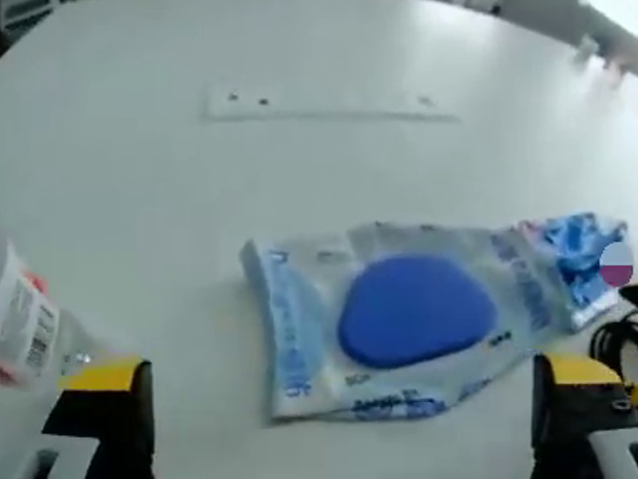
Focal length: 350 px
is the blue sponge at (406, 319) further away than 47 centimetres from cam
Answer:
No.
The white table at (264, 35) vs the blue floral-print pack at (582, 252), which is nearer the lens?
Answer:
The blue floral-print pack.
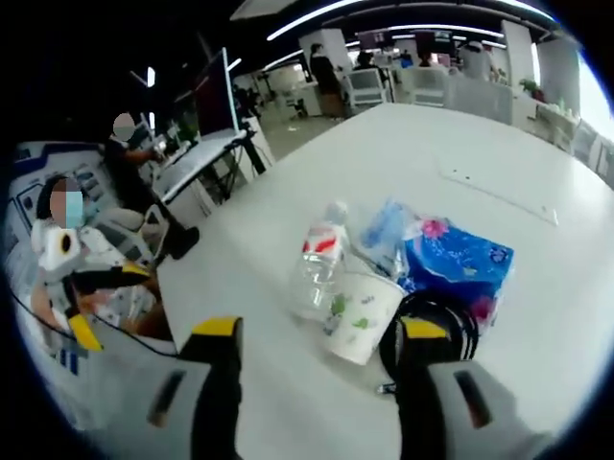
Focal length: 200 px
is the white paper cup at (363, 316) further away than 30 centimetres from cam
Answer:
No.
The point at (324, 202) vs the point at (205, 318), which is nearer the lens?
Answer:
The point at (205, 318).
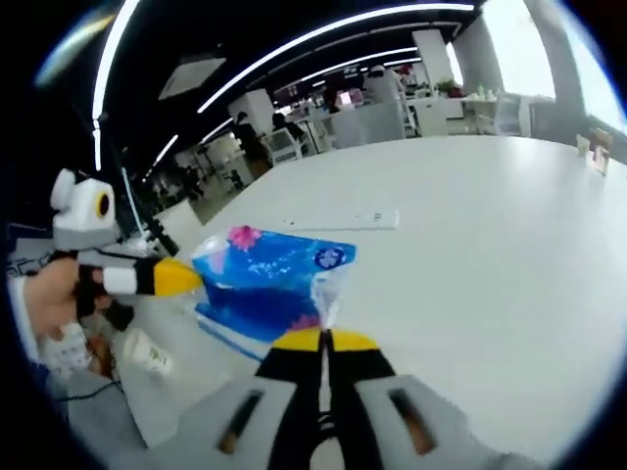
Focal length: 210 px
is the power strip at (343, 220) further away than 90 centimetres from cam
Answer:
No.
The point at (425, 372) vs the point at (265, 78), which is nearer the lens?
Answer:
The point at (425, 372).
